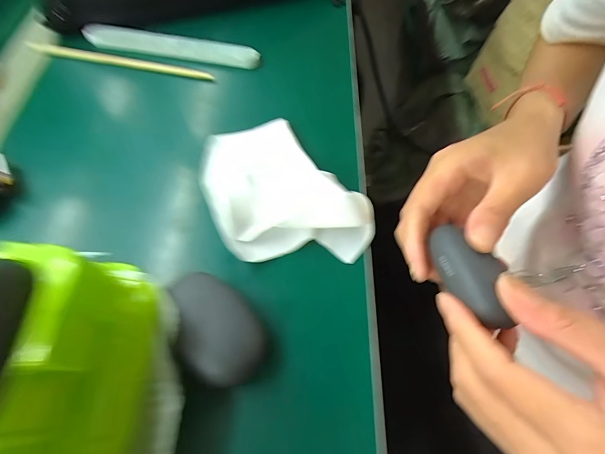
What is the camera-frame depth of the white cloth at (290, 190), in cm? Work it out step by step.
Edges: (204, 197), (369, 199)
Physical size parallel to the image plane ≈ 11.6 cm
Apparent size = √((369 - 204)² + (199 - 197)²) = 165 px
Focal length ≈ 330 px
Depth = focal length · physical size / apparent size = 330 · 11.6 / 165 = 23.2 cm
